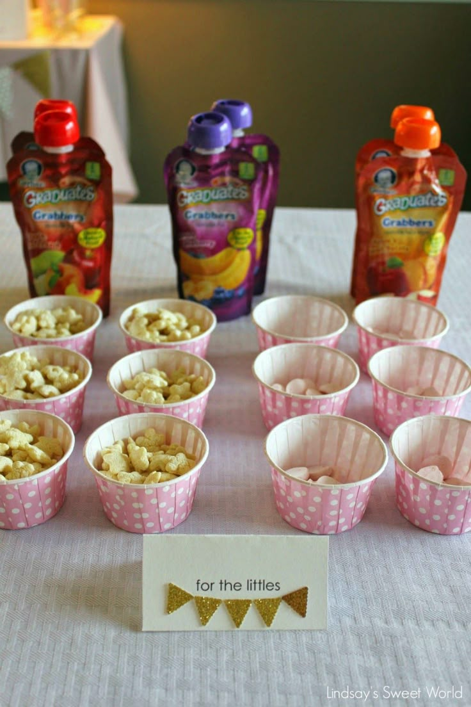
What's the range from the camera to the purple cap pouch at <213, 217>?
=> I'd estimate 0.870 m.
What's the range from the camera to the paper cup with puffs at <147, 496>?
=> I'd estimate 0.676 m.
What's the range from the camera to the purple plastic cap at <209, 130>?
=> I'd estimate 0.830 m.
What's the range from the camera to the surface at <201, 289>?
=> I'd estimate 0.897 m.
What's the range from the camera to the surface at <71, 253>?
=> I'd estimate 0.874 m.
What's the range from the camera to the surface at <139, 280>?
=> I'd estimate 0.968 m.
